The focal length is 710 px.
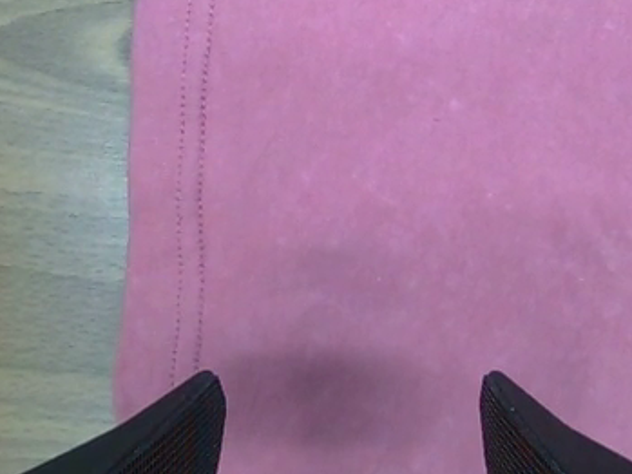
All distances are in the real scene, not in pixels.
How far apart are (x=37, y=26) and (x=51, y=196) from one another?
0.150ft

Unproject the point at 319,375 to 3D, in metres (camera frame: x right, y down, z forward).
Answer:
(0.001, 0.039, 0.197)

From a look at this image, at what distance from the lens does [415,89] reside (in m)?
0.196

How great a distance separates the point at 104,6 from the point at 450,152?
10.1cm

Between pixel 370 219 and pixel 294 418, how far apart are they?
0.060m

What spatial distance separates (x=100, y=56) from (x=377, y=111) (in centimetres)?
7.6

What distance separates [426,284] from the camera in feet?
0.639

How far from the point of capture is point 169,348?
20.0cm

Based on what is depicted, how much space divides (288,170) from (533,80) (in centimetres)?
7.1

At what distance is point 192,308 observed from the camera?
199 millimetres

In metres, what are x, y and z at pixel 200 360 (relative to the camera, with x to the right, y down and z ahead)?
(-0.032, 0.035, 0.199)

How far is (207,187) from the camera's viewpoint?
19.9 cm

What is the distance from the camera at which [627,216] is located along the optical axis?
0.191 meters

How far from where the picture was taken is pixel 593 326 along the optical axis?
7.53 inches

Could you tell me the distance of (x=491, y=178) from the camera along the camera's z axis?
0.194m

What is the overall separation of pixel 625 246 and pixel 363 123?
0.264ft

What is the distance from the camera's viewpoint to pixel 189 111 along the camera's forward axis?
0.200 meters

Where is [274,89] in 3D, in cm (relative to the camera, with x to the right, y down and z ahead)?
(-1.1, -4.0, 19.8)
